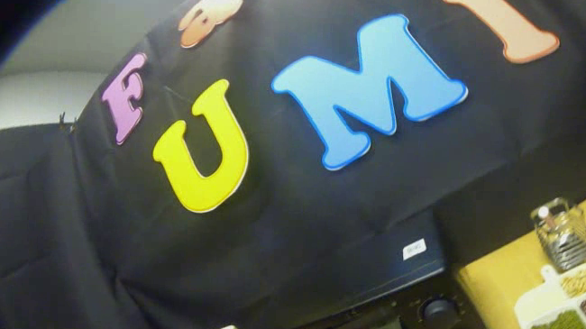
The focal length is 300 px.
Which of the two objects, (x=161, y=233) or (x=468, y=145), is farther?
(x=161, y=233)

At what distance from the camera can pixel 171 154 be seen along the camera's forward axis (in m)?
0.779

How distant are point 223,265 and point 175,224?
0.199 meters

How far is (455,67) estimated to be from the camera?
0.484 meters

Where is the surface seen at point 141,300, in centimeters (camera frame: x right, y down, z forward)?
(-57.1, 46.5, 81.0)

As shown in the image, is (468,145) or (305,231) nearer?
(468,145)

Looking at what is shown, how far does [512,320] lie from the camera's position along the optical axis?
255 millimetres

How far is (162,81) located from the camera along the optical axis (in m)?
0.820

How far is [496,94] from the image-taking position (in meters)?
0.451

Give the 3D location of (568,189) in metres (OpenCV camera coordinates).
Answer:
(0.539, 0.018, 0.384)

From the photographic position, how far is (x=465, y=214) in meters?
0.477

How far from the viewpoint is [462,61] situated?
1.570ft

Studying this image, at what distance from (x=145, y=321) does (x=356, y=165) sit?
2.974 ft

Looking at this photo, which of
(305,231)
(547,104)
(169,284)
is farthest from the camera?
(169,284)

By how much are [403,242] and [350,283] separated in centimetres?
10.2

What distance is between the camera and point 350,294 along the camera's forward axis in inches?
11.68

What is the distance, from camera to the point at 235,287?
28.83 inches

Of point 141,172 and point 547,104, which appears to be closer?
point 547,104

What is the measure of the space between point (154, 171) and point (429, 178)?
750 mm

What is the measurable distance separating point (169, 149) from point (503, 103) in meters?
0.824

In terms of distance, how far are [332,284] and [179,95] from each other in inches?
27.83

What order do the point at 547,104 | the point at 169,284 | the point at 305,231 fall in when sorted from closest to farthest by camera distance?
1. the point at 547,104
2. the point at 305,231
3. the point at 169,284

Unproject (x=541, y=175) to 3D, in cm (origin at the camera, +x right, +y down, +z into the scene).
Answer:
(47.1, -0.8, 41.1)
